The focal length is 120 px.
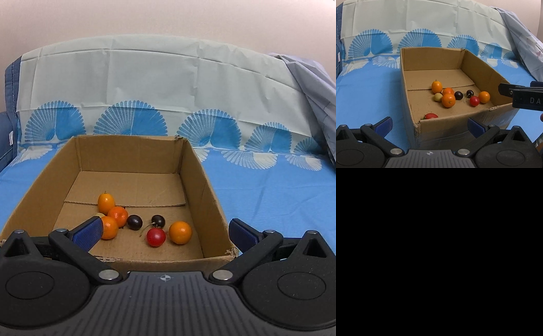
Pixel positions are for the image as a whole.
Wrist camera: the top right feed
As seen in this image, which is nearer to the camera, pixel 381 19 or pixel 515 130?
pixel 515 130

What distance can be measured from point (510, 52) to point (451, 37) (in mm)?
646

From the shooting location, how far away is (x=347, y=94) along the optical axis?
0.335 meters

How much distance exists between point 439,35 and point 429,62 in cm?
29.3

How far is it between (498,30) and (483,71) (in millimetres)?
684

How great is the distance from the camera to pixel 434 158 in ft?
0.174

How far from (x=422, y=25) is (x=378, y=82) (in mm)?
421

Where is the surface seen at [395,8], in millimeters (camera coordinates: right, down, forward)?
(-238, -438, 519)

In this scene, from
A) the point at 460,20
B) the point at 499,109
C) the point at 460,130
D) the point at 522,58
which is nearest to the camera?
the point at 460,130

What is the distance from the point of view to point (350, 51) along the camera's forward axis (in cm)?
49.6

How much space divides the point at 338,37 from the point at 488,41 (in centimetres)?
105.1

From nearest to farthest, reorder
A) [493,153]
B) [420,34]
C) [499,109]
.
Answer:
[493,153] < [499,109] < [420,34]

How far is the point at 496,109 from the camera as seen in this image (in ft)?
0.667

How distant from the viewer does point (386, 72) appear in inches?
19.22

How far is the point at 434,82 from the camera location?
1.225ft

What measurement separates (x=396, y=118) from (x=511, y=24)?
1120mm

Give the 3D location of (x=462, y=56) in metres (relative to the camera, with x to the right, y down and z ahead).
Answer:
(0.107, -0.128, 0.512)

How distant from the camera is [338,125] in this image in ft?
0.730

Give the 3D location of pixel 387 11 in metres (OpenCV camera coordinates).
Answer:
(-0.283, -0.419, 0.507)

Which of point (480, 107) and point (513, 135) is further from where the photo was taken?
point (480, 107)

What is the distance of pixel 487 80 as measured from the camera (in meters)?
0.391

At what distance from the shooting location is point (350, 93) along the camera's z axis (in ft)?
1.118

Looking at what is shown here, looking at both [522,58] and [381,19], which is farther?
[522,58]
